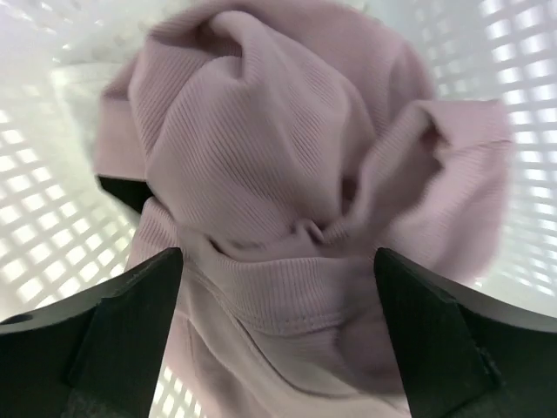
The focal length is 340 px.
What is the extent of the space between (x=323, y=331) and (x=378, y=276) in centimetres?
3.7

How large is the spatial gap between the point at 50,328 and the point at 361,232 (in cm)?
10.0

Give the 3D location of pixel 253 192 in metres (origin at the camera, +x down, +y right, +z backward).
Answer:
(-0.007, -0.010, -0.116)

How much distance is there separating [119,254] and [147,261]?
0.241 ft

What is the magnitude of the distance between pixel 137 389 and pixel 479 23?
0.668ft

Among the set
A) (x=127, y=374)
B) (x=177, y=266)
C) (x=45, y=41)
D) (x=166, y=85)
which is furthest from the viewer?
(x=45, y=41)

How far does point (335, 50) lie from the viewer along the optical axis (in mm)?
139

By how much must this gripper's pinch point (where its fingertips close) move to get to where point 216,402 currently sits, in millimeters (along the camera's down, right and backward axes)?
(66, -28, -3)

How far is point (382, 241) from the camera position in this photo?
0.13m

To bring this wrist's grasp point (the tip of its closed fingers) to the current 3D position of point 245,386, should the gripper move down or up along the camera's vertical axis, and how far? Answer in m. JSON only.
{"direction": "down", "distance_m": 0.051}

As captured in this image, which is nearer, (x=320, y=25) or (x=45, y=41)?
(x=320, y=25)

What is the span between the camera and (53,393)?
67 millimetres

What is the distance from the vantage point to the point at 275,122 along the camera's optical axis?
110 mm

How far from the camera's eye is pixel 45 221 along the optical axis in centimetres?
15.7

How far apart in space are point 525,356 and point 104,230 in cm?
18.9

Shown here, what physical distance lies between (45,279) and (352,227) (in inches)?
5.28

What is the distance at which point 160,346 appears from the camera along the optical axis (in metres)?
0.12

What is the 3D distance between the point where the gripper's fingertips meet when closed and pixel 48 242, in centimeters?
10.6

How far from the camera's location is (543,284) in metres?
0.21

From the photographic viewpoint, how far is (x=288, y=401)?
127mm

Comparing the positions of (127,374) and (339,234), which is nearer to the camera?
(127,374)

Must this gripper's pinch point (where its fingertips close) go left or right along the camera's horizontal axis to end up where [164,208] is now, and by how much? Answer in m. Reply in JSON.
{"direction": "left", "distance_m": 0.047}

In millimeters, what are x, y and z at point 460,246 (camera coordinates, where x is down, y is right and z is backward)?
(13, 69, -131)

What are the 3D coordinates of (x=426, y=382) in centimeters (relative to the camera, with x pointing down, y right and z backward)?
(5.0, 4.3, -10.0)

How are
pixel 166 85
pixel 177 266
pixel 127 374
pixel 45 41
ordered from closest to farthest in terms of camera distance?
pixel 127 374 < pixel 166 85 < pixel 177 266 < pixel 45 41

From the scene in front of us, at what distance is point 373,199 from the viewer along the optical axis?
13.1cm

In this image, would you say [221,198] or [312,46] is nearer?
[221,198]
